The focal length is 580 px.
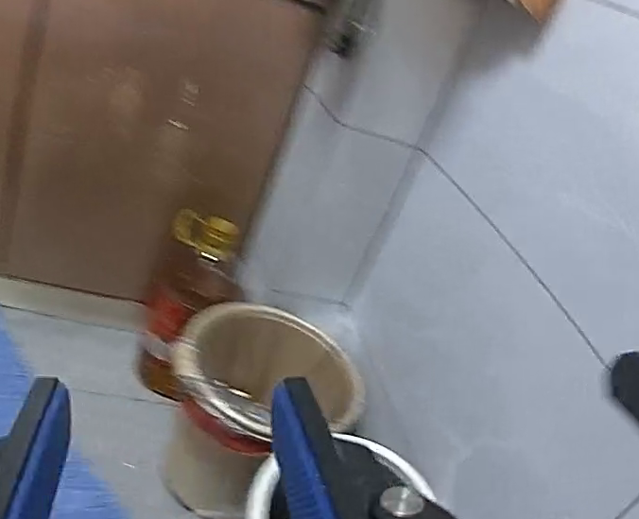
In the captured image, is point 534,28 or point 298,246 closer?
point 534,28

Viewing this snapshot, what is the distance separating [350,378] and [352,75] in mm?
448

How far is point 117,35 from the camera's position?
81.9cm

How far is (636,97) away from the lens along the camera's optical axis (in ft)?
1.645

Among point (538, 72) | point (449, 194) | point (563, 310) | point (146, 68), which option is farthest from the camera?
point (146, 68)

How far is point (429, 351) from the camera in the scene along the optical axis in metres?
0.772

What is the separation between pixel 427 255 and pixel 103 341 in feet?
2.182

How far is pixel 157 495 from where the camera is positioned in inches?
34.19

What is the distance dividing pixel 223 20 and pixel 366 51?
0.812 feet

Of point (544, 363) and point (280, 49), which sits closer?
point (544, 363)

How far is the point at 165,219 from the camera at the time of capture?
102.3 cm

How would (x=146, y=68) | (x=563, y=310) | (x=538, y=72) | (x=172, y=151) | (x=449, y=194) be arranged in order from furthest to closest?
1. (x=172, y=151)
2. (x=146, y=68)
3. (x=449, y=194)
4. (x=538, y=72)
5. (x=563, y=310)

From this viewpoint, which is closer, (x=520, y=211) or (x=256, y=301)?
(x=520, y=211)

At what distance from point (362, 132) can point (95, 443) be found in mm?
665

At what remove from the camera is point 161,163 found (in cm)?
96.0

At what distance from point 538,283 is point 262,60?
1.853 feet

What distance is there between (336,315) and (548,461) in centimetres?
51.0

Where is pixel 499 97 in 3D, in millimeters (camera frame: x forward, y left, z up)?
(711, -242, 202)

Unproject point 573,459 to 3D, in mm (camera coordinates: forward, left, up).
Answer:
(510, -259, -191)

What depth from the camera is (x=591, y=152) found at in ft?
1.827

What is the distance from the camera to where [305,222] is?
893 millimetres

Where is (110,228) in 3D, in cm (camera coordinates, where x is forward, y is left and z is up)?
(100.2, 37.7, 5.6)

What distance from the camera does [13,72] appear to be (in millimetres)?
797
